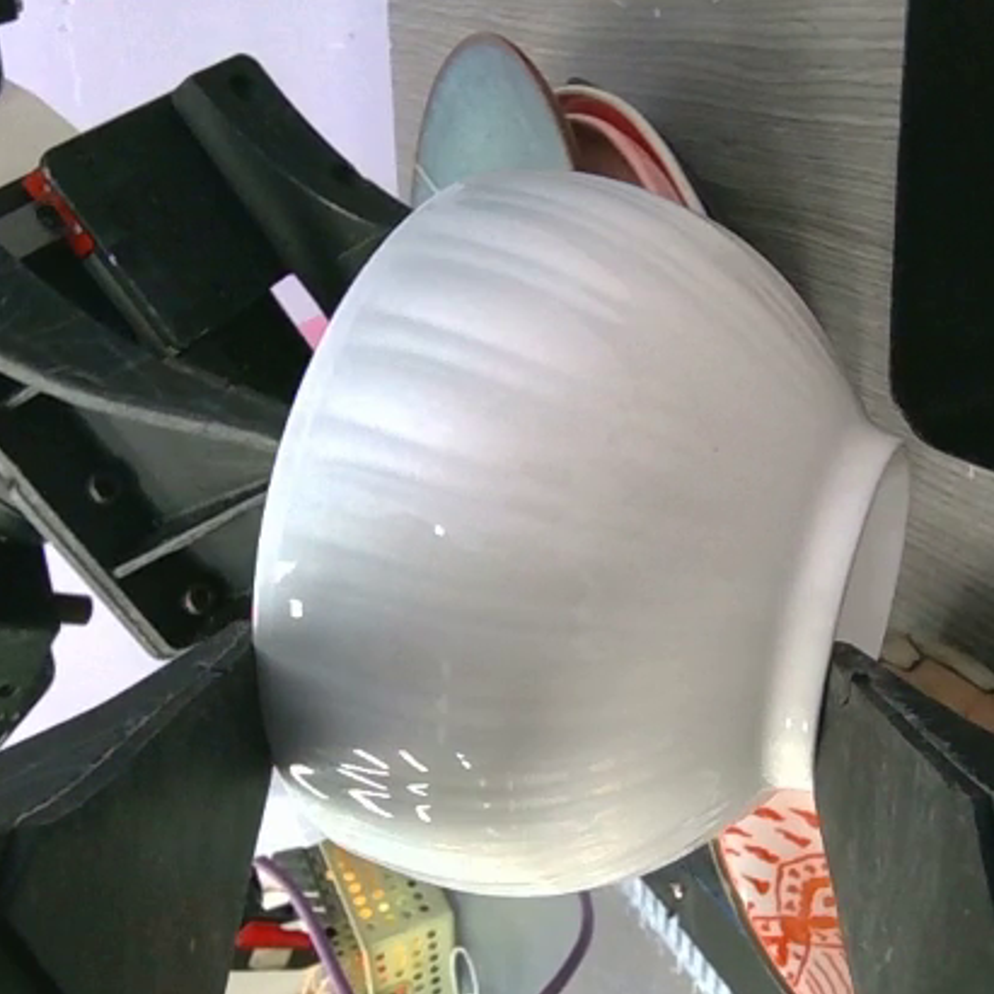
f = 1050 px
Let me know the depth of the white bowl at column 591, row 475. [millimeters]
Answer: 122 mm
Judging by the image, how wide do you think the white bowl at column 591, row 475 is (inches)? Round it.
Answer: 3 in
